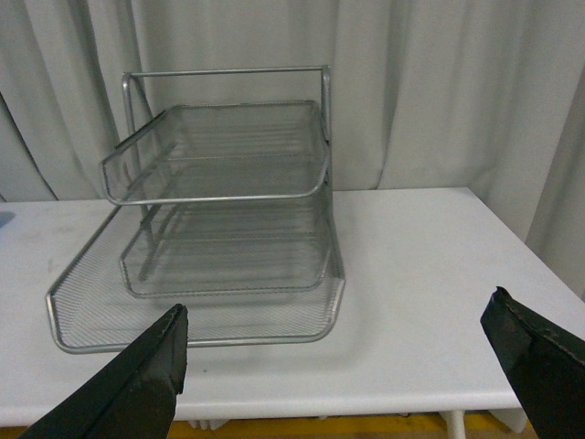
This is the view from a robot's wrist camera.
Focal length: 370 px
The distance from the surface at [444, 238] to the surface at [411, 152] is 19.0 centimeters.
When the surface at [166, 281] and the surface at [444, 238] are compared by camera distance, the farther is the surface at [444, 238].
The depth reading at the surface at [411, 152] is 70.0 centimeters.
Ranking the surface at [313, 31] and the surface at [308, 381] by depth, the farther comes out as the surface at [313, 31].
